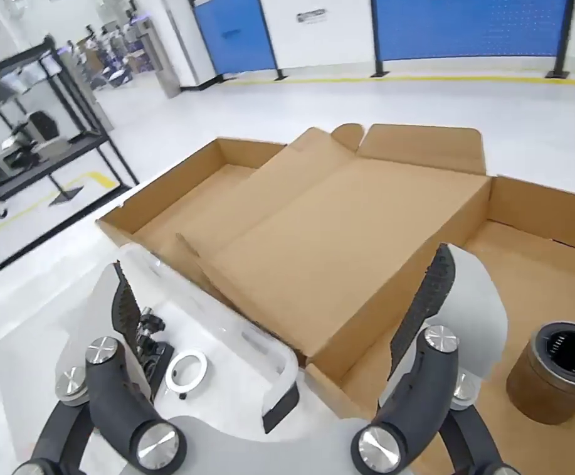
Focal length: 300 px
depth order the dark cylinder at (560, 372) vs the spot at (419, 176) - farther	the spot at (419, 176)
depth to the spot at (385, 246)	32.4 cm
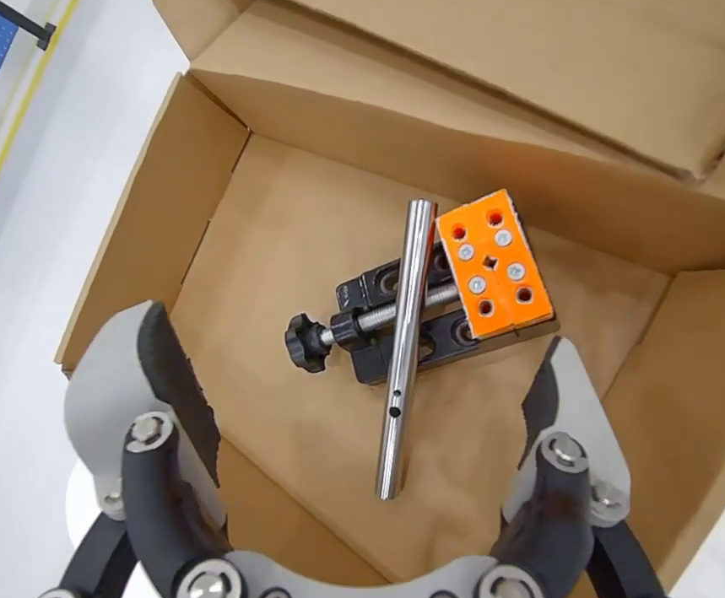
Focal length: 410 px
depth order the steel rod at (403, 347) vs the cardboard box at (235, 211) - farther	the cardboard box
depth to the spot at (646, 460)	13.6 cm
